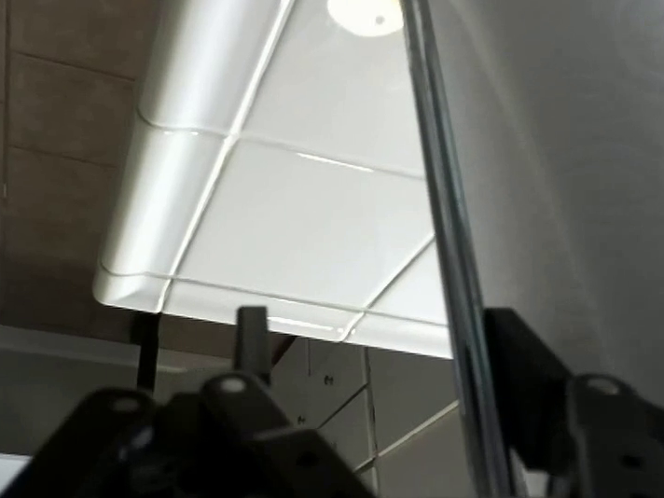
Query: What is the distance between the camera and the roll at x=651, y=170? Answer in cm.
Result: 16.8 cm
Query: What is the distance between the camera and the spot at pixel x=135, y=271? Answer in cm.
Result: 47.0 cm
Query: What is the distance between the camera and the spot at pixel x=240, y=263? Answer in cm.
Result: 47.5 cm
